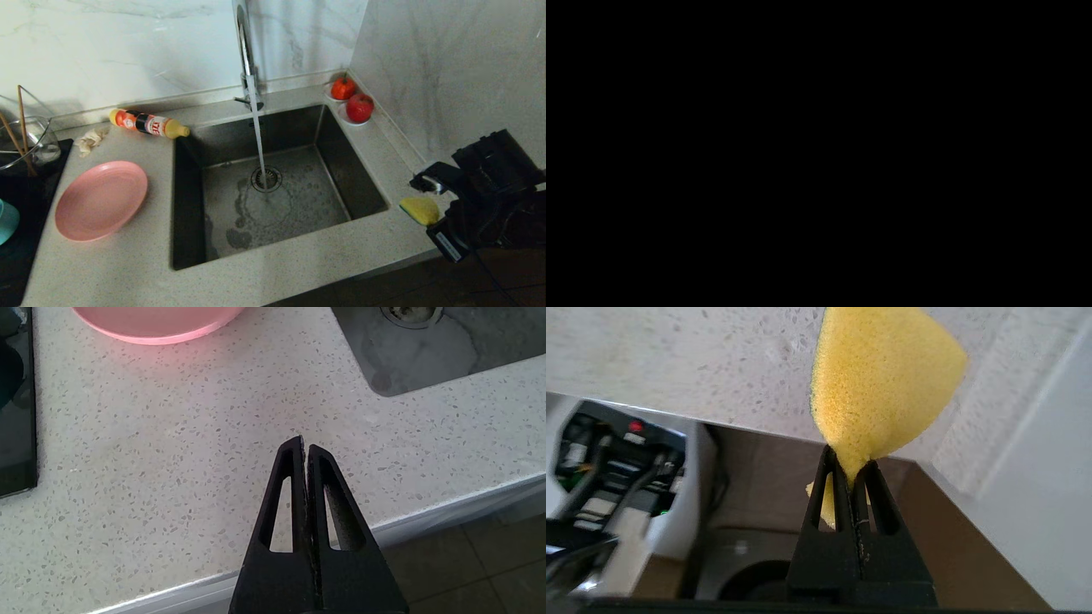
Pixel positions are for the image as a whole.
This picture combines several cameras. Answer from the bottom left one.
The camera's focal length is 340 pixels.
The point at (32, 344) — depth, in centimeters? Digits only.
31.9

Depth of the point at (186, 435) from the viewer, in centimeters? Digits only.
28.6

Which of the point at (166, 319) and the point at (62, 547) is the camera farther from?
point at (166, 319)

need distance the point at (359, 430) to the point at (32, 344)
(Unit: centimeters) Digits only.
31.2

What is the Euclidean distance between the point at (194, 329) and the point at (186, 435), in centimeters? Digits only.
9.3

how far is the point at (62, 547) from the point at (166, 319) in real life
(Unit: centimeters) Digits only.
22.4

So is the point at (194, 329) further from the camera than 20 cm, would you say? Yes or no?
yes

